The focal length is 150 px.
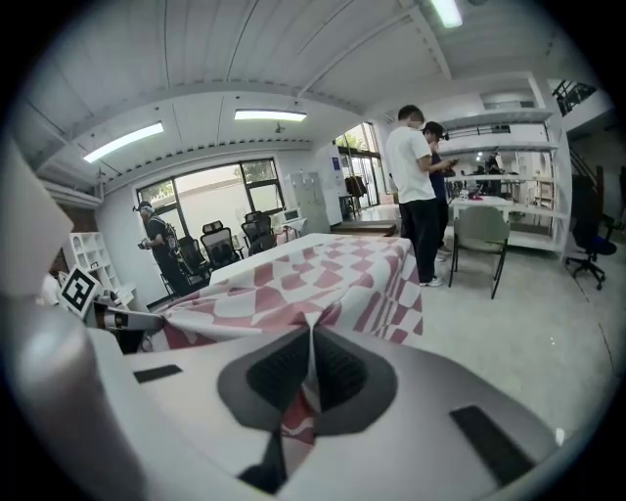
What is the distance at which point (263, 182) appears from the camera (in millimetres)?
3668

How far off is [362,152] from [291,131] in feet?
12.05

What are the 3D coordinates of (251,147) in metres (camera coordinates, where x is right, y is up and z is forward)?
(-1.548, 2.554, 2.976)

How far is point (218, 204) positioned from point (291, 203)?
6.051 feet

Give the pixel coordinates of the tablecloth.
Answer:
(323, 279)

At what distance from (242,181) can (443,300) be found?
4.44 metres

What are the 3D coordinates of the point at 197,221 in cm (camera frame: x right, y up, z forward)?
(-276.0, 71.2, 285.6)

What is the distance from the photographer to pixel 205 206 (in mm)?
2945

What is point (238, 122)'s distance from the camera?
2.04 metres

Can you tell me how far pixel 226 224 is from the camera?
329.0 cm

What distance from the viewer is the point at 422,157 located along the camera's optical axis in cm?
81.4

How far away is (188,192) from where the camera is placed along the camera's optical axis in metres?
2.64

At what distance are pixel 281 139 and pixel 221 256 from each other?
130.39 inches

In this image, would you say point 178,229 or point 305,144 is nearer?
point 178,229

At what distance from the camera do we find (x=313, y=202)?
379.7 cm

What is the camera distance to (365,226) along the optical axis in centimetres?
338.1

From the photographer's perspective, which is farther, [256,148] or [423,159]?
[256,148]

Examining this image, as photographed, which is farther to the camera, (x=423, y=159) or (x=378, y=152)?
(x=378, y=152)
